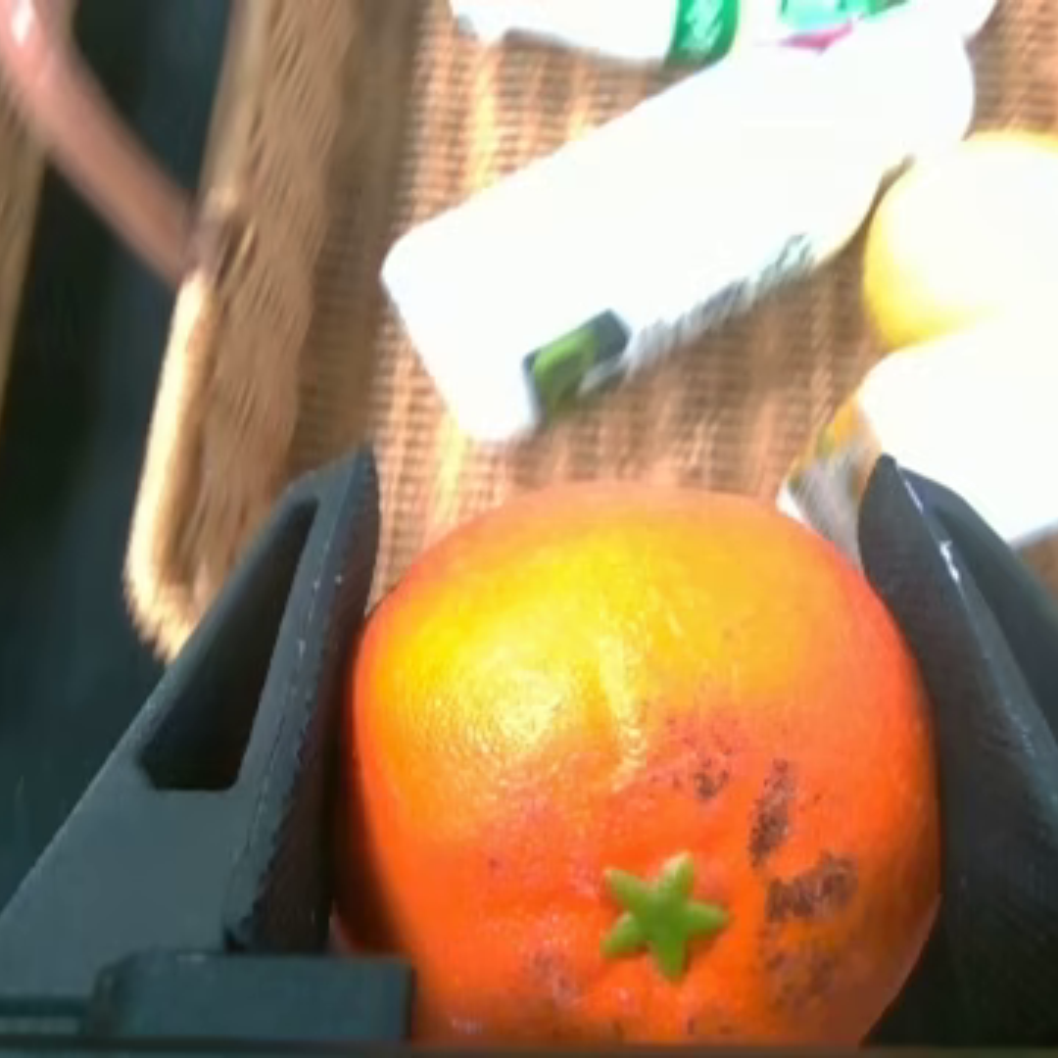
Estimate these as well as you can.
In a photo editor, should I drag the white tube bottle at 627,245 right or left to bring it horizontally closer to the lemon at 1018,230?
right

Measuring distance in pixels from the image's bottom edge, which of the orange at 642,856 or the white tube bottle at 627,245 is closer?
the orange

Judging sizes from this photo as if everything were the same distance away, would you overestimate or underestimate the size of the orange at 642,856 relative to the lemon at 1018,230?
overestimate

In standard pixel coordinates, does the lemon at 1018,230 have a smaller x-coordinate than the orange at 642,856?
no

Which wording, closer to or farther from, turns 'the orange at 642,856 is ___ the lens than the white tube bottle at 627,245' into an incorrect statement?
farther from

